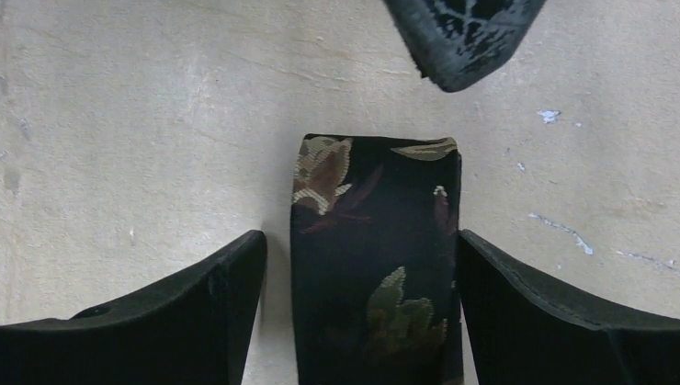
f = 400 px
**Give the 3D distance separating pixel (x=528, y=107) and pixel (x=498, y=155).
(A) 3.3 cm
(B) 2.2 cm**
B

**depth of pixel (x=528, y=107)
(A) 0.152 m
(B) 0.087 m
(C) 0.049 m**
A

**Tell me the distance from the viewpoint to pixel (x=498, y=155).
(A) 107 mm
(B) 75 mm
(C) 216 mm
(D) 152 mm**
D

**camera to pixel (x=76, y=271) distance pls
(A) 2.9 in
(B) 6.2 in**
B

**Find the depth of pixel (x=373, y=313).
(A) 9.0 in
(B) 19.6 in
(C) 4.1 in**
C

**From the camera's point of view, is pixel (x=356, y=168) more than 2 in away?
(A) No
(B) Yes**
B

